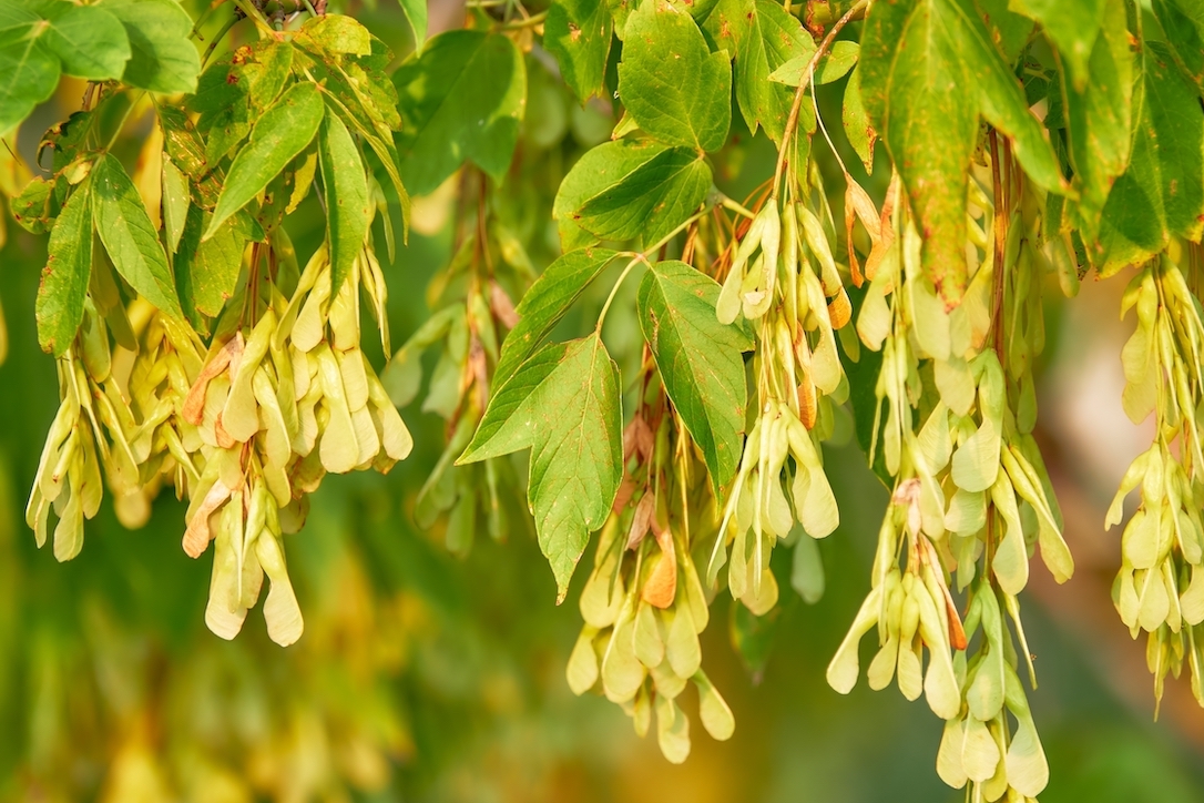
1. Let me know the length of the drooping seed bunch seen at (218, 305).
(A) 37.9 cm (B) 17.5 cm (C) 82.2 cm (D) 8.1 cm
(B)
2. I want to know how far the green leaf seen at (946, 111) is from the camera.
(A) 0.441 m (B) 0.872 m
(A)
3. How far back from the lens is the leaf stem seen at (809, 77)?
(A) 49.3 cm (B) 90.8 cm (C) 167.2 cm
(A)
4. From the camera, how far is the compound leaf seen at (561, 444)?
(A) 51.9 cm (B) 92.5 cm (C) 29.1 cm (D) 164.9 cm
(A)
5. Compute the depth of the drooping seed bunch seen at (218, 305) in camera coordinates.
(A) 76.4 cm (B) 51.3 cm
(B)
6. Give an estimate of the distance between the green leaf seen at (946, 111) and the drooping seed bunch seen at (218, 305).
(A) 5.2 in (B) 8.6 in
(B)
